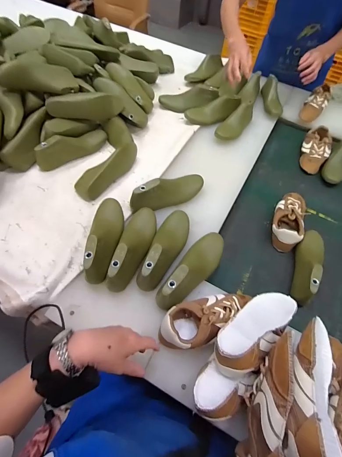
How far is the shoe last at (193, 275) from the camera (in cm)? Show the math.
Edge pixels: (220, 234), (162, 309)
True size ≈ 21.7 cm
Size in the image = √((220 − 162)² + (309 − 234)²) = 95 px
Focal length ≈ 250 px
Distance = focal length × true size ÷ size in the image = 250 × 21.7 ÷ 95 = 57.1 cm
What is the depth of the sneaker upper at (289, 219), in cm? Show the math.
Edge pixels: (290, 192), (286, 252)
True size ≈ 17.8 cm
Size in the image = √((290 − 286)² + (252 − 192)²) = 60 px
Distance = focal length × true size ÷ size in the image = 250 × 17.8 ÷ 60 = 74.2 cm
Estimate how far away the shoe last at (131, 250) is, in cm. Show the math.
Edge pixels: (149, 208), (112, 291)
True size ≈ 21.7 cm
Size in the image = √((149 − 112)² + (291 − 208)²) = 91 px
Distance = focal length × true size ÷ size in the image = 250 × 21.7 ÷ 91 = 59.6 cm
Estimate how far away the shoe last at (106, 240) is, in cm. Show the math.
Edge pixels: (117, 200), (87, 281)
True size ≈ 20.6 cm
Size in the image = √((117 − 87)² + (281 − 200)²) = 86 px
Distance = focal length × true size ÷ size in the image = 250 × 20.6 ÷ 86 = 59.9 cm
